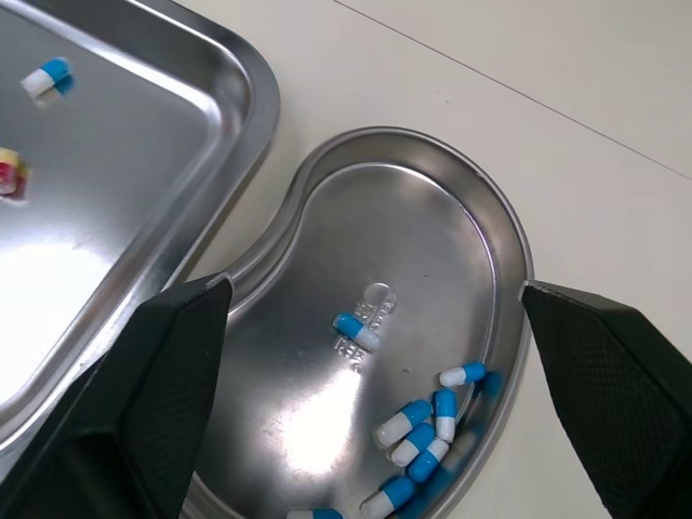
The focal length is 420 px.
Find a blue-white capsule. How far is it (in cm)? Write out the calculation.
Location: (347, 323)
Endpoints: (337, 317), (378, 347)
Size in pixels = √((378 - 337)² + (347 - 317)²) = 51 px
Physical size ≈ 2.1 cm
Depth = focal length · physical size / size in pixels = 420 · 2.1 / 51 = 17.3 cm
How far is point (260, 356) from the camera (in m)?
0.160
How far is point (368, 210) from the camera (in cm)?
19.5
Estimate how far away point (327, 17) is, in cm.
25.4
